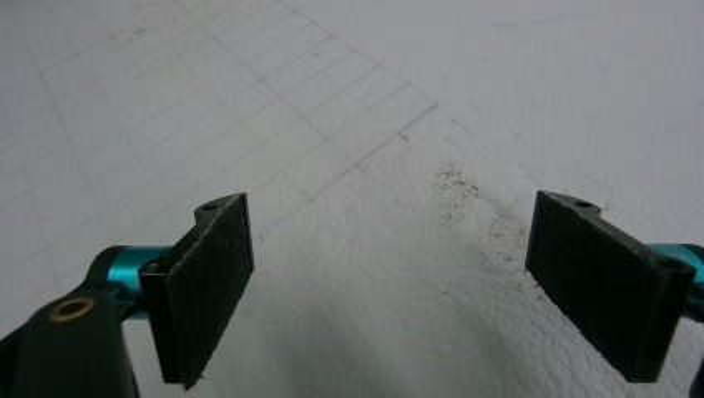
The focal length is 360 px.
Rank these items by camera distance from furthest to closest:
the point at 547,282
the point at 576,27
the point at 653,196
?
the point at 576,27 → the point at 653,196 → the point at 547,282

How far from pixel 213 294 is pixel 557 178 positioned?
12.2cm

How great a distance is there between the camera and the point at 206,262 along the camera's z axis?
7.6cm

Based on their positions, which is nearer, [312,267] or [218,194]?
[312,267]

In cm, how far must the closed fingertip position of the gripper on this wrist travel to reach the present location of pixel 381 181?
3.3

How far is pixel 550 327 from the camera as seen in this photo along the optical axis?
0.106m

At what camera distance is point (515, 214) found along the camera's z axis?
127 mm

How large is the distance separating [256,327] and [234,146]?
3.27 inches

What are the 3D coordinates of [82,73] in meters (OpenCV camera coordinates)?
(-0.161, -0.075, 0.214)

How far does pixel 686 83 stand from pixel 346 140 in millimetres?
141

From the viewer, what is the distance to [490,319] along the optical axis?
109 millimetres

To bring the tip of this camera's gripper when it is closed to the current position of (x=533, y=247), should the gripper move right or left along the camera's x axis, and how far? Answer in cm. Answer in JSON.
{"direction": "right", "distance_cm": 3.9}

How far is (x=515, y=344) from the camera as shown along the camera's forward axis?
0.105 metres

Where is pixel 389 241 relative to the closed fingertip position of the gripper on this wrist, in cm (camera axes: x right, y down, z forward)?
(0.5, 0.9, 1.6)

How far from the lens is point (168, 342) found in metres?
0.064

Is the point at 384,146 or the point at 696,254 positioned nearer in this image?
the point at 696,254

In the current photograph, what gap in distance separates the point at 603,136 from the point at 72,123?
0.251m

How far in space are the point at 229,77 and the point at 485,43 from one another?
13.2 centimetres

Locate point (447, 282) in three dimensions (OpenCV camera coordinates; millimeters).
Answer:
(31, 27, 117)

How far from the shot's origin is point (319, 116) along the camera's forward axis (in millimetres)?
166

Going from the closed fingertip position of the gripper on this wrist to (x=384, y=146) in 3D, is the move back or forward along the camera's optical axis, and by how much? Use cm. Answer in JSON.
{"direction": "forward", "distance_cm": 3.9}

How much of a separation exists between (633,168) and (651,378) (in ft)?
0.299

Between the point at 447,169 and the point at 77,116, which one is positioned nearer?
the point at 447,169

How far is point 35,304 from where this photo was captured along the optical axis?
0.133 metres

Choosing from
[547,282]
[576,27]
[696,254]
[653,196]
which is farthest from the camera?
[576,27]

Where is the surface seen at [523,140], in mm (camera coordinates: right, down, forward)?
(69, -23, 143)

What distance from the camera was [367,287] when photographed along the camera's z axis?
0.394 ft
